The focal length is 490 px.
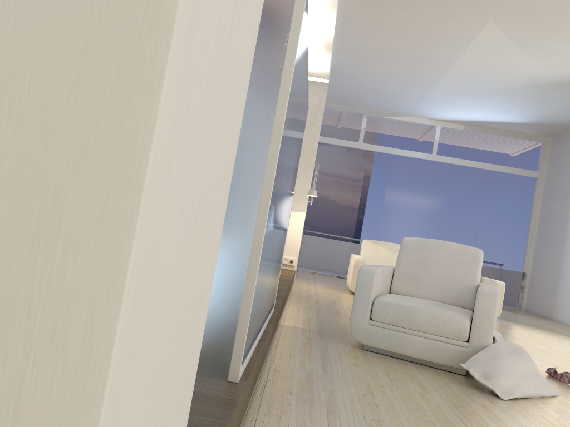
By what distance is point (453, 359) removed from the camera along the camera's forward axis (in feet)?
10.3

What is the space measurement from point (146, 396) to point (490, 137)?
36.7ft

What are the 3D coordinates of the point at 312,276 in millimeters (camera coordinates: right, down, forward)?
(529, 1203, 9479)

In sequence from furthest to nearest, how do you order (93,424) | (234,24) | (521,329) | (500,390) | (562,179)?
1. (562,179)
2. (521,329)
3. (500,390)
4. (234,24)
5. (93,424)

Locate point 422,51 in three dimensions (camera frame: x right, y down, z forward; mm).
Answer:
(1950, -2297, 6987)

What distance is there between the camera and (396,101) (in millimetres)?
9478

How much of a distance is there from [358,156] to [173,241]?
17.0m

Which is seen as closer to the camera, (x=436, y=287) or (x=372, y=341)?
(x=372, y=341)

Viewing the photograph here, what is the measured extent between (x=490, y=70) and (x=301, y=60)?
20.3 feet

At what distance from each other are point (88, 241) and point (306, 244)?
436 inches

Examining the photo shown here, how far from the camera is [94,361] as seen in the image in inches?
14.2

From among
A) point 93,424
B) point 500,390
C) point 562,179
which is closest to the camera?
point 93,424

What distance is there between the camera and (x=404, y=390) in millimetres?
2550

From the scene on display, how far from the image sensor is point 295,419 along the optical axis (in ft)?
6.17

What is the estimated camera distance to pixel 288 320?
4.05 meters

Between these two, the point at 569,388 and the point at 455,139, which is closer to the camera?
the point at 569,388

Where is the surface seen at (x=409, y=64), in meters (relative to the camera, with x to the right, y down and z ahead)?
(1.91, -2.28, 7.53)

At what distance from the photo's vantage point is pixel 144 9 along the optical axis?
37 centimetres

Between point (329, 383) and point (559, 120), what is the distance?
842cm

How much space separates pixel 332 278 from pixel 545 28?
222 inches

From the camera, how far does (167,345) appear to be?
0.51m

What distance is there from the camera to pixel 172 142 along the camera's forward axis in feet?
1.35

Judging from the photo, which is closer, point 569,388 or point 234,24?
point 234,24
